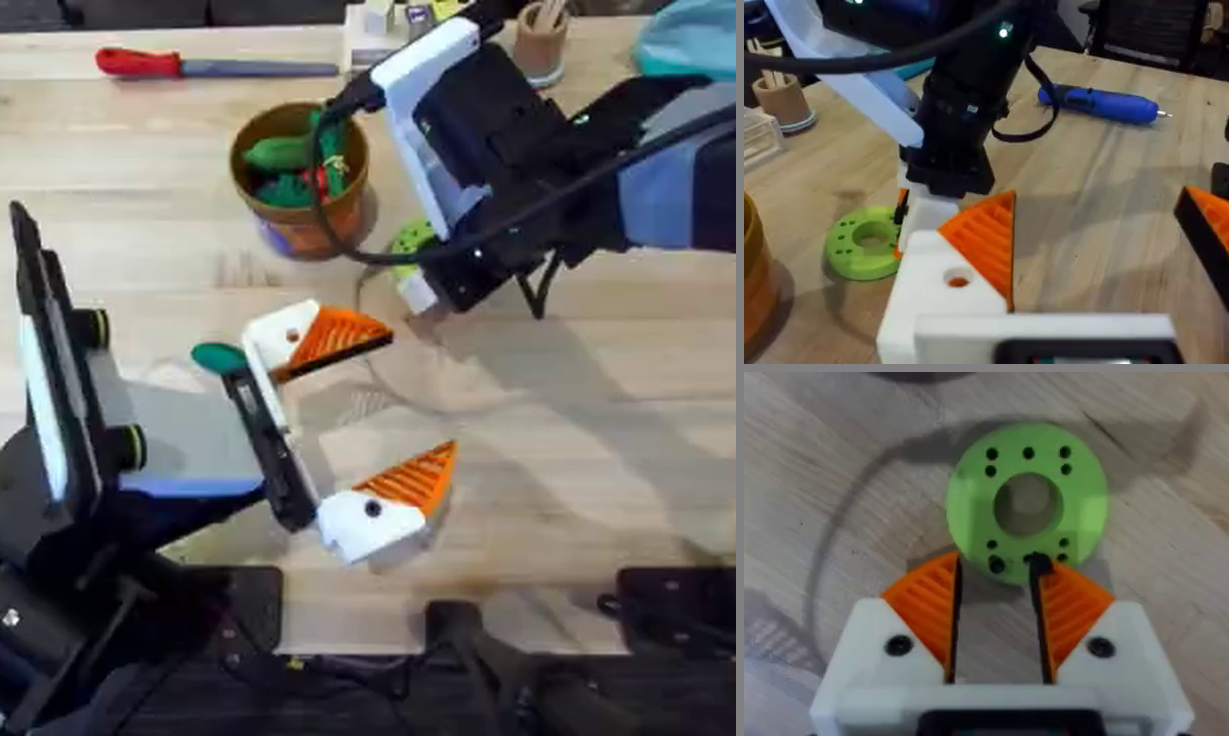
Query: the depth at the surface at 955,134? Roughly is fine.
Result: 280 mm
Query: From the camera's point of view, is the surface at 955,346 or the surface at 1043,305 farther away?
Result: the surface at 1043,305
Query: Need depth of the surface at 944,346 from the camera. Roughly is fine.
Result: 119 mm
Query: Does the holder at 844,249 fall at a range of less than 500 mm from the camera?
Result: yes
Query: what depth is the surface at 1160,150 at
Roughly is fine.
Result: 551 mm
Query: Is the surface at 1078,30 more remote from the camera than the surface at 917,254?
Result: yes
